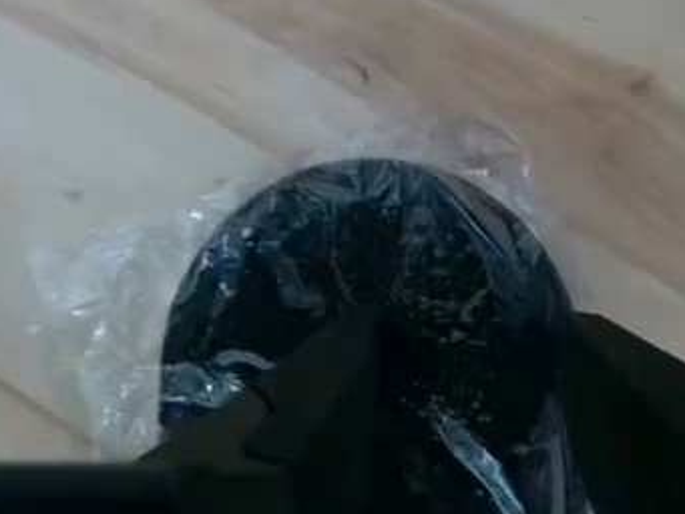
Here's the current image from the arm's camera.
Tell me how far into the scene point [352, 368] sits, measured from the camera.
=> 8.3 centimetres
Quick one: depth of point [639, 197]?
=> 11.8 centimetres
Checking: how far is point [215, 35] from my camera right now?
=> 12.5 centimetres
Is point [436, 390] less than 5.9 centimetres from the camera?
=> Nope
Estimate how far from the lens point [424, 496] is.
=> 11.2 centimetres
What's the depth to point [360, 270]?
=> 11.4 centimetres
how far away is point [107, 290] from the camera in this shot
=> 12.7 centimetres
